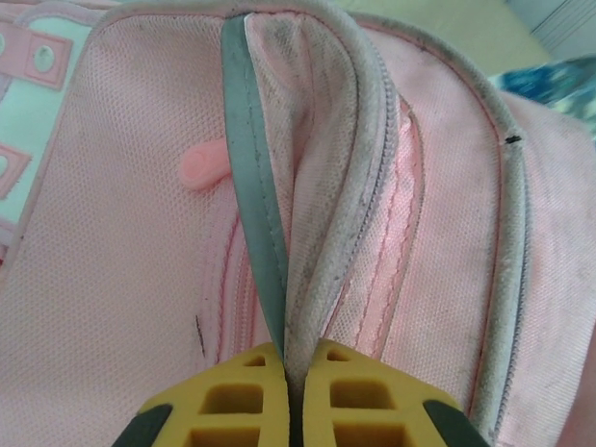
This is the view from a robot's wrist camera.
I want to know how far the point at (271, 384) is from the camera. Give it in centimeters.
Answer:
7.0 centimeters.
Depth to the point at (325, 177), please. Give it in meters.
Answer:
Around 0.086 meters.
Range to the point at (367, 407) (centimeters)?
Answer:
I'd estimate 7.3 centimeters.
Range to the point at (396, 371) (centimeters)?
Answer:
About 7.4 centimeters from the camera.
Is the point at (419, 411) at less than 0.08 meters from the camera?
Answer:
yep
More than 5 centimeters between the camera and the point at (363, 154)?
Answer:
yep
